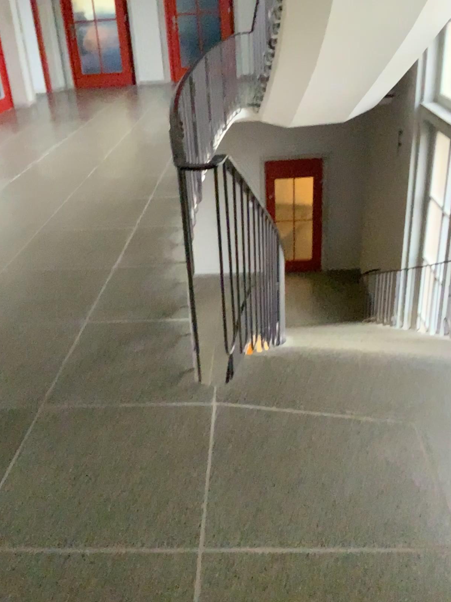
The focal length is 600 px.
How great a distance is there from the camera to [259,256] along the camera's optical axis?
319cm

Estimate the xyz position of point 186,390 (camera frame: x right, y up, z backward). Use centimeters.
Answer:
(-16, -36, -242)

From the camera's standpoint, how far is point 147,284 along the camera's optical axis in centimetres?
334

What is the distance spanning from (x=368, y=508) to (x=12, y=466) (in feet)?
3.91

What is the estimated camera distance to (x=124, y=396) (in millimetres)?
2400

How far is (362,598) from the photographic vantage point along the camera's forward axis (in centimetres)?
156

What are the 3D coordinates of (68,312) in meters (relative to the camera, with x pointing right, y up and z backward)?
(-0.81, -0.06, -3.09)

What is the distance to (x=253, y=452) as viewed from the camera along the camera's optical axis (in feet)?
6.80

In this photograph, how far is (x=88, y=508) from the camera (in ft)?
6.17

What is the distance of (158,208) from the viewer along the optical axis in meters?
4.49

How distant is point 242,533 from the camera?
1.76 metres

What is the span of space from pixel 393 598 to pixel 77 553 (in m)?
0.87

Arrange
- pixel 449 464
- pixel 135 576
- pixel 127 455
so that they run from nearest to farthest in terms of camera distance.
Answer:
1. pixel 135 576
2. pixel 449 464
3. pixel 127 455

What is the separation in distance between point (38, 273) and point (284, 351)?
65.0 inches

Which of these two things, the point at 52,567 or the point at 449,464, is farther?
the point at 449,464

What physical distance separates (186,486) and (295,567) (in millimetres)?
453

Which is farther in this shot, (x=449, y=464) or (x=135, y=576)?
(x=449, y=464)

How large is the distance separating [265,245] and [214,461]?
1467 millimetres

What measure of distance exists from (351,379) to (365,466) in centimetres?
52

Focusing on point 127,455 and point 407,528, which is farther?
point 127,455

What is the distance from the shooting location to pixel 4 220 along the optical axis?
442 cm

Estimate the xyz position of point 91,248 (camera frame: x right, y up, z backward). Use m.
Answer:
(-0.88, 0.35, -3.88)

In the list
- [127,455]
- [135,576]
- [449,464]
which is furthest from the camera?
[127,455]
